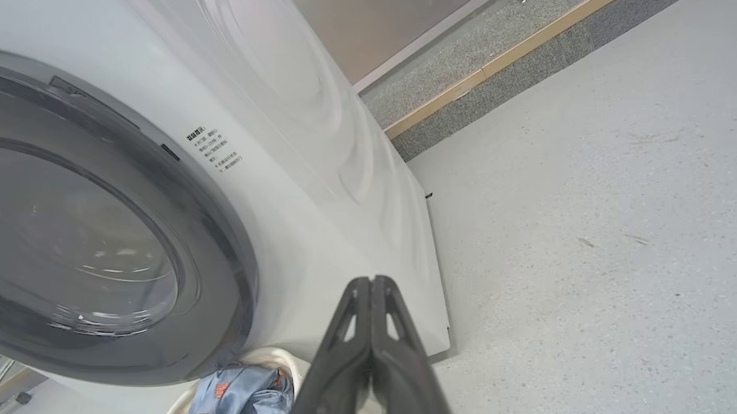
What is the depth value of the spot at pixel <244, 127>? Round it.
The camera is 39 cm from the spot at pixel <244, 127>.
From the spot at pixel <315, 281>, how far is the spot at pixel <355, 150>? Round it.
I'd say 23 cm.
For this image, determine the depth of the spot at pixel <355, 150>. Round it.
64 cm, roughly.
How far does the spot at pixel <415, 265> sit from the spot at pixel <282, 100>? Round it.
Best guess: 32 cm.
What's the z-distance of the spot at pixel <282, 100> from the camera? Round it.
That's 49 cm.
For the log: distance between the spot at pixel <414, 16> and the spot at pixel <244, 127>? Round it.
Around 104 cm, point to point.
